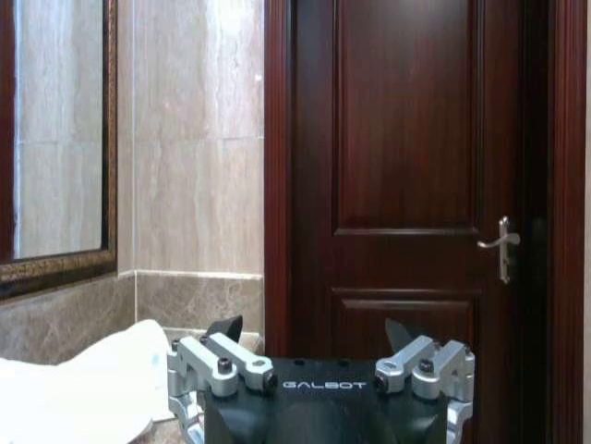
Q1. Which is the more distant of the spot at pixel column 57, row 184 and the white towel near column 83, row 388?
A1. the spot at pixel column 57, row 184

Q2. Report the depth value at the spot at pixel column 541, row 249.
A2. 81.1 cm

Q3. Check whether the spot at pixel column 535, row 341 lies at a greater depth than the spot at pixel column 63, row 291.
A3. yes

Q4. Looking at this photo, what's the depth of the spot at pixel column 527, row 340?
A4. 85.5 cm

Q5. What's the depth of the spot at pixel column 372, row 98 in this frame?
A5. 90.4 cm

